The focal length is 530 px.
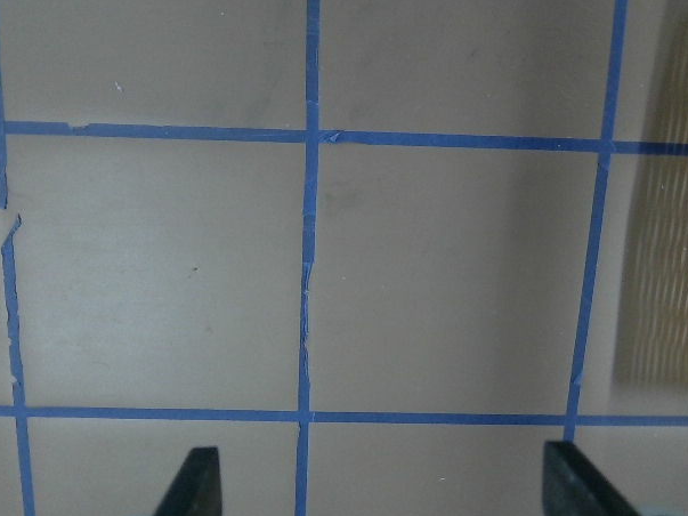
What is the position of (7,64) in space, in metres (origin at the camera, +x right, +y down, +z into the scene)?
(-0.258, -0.148, 0.402)

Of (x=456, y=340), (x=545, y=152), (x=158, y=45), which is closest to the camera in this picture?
(x=158, y=45)

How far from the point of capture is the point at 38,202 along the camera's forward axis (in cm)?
42.2

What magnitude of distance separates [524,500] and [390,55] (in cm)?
41.3

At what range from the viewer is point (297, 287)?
1.457 feet

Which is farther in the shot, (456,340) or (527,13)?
(456,340)

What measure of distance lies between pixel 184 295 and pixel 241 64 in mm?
192

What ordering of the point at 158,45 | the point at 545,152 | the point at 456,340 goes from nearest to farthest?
the point at 158,45
the point at 545,152
the point at 456,340

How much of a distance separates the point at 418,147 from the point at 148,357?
0.287 meters

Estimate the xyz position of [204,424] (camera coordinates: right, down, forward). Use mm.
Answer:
(-123, 146, 464)

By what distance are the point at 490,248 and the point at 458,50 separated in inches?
6.31

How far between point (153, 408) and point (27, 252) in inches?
6.55

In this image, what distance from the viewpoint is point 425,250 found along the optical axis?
44.2cm

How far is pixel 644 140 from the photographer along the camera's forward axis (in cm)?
43.0

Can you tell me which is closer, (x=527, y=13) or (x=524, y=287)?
(x=527, y=13)

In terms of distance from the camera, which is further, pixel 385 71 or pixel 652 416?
pixel 652 416

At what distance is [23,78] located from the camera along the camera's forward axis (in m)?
0.404

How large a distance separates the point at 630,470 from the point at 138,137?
0.523 meters

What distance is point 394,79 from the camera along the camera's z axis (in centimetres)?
41.5

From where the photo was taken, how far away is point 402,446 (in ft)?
1.559

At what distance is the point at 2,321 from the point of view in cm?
43.9

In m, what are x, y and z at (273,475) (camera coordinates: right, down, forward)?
(-0.064, 0.197, 0.476)

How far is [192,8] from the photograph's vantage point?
40.0 centimetres
